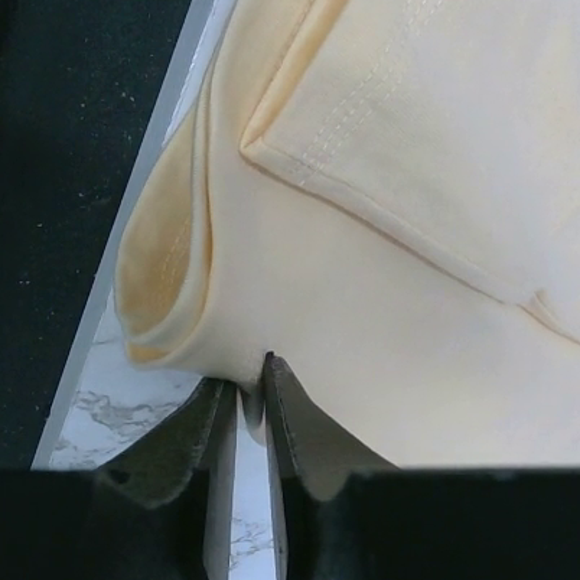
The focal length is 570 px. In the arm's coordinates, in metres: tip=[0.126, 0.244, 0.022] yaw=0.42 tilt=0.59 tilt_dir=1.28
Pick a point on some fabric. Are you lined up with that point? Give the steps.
Fabric: at (435, 188)
Where the gripper would land: (245, 365)
Offset right in the picture ≈ 0.055 m
Offset up in the picture ≈ 0.042 m
Picture right, in the arm's axes = (cos(yaw), sin(yaw)) = (cos(0.42), sin(0.42)) = (0.913, 0.408)
Picture up, in the arm's axes = (-sin(yaw), cos(yaw)) = (-0.408, 0.913)
Move = offset right · picture right + offset up · picture up = 0.055 · (0.913, 0.408) + 0.042 · (-0.408, 0.913) = (0.033, 0.061) m
Goal = tip + move = (0.126, 0.244) + (0.033, 0.061) = (0.159, 0.305) m
Distance to move = √(0.033² + 0.061²) = 0.069 m
Lined up (within 0.02 m)? 0.069 ≥ 0.02, so no
